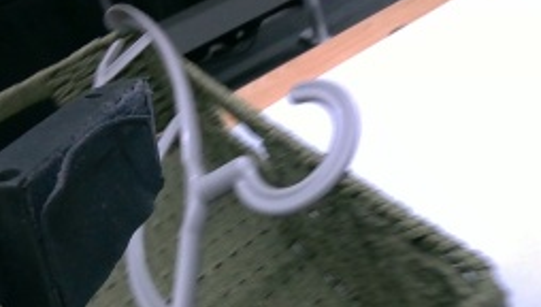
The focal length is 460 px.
depth reading for the white tabletop near 518,77: 38.8 cm
the spot at pixel 288,15 distance to camera: 243.0 cm
additional distance the spot at pixel 297,11 beyond the spot at pixel 465,41: 196.3 cm
